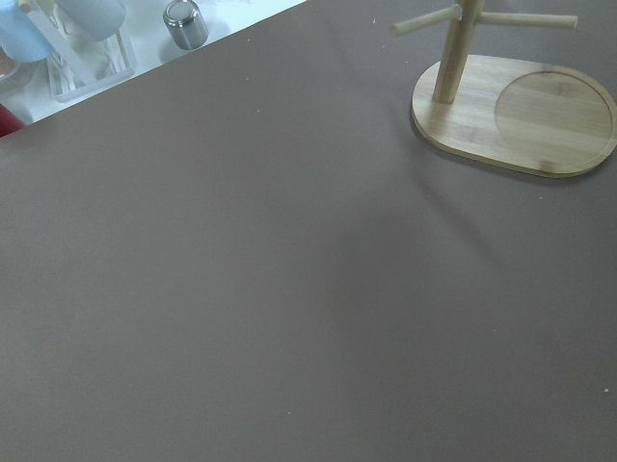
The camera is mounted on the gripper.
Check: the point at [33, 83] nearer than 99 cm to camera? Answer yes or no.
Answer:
yes
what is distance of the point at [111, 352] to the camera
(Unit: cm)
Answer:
45.4
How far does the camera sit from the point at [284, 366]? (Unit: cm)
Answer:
43.1
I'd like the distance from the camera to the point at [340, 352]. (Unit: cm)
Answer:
42.9
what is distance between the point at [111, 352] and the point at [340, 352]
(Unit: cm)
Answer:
23.2
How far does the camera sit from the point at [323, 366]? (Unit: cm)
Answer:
42.7
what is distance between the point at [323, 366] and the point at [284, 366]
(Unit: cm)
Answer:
3.7
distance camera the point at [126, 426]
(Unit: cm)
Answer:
42.7
